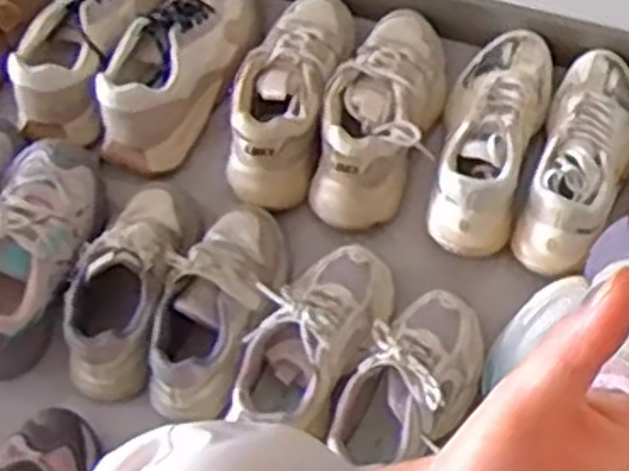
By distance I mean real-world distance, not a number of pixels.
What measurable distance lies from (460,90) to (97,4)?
38.5 centimetres

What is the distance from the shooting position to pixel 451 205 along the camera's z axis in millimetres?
888

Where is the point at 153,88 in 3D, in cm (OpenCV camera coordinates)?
(-15.7, -14.6, 98.6)

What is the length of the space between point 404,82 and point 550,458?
0.702 m

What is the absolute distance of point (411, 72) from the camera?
97.4 centimetres

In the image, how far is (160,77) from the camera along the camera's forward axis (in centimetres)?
99.8

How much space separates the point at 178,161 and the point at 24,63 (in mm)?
172

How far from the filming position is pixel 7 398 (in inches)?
36.63

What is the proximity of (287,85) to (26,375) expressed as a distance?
0.367 metres

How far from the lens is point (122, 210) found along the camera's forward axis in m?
0.965

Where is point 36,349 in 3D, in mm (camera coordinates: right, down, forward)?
(-251, 105, 917)

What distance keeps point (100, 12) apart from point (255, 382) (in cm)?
43.1

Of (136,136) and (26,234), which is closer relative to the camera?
(26,234)

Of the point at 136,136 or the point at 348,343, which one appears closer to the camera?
the point at 348,343

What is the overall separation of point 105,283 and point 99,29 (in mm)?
289

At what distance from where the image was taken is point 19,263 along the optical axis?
905 mm

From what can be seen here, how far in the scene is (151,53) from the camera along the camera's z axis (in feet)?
3.336

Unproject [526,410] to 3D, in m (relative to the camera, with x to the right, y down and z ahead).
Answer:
(0.062, 0.051, 0.274)

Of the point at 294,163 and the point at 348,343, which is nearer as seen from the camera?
the point at 348,343

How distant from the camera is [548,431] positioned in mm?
277

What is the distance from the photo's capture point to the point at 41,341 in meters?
0.914
